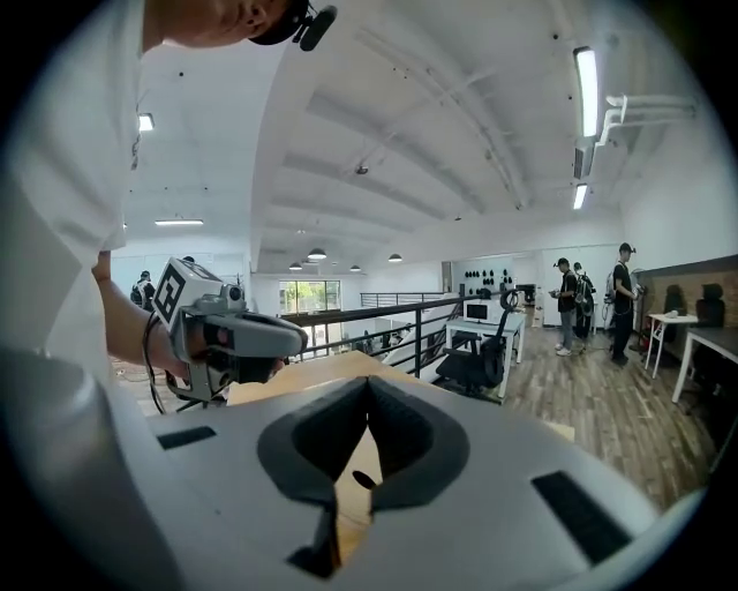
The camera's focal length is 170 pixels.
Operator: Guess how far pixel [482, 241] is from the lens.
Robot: Approximately 5048 mm
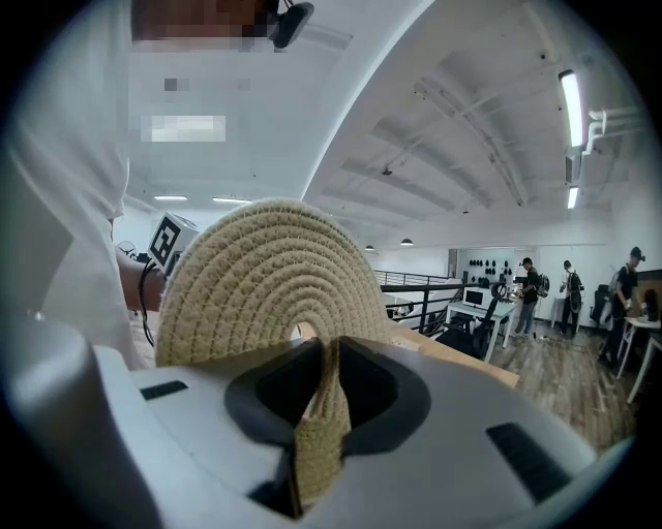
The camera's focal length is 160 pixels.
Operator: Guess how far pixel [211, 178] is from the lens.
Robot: Approximately 3763 mm
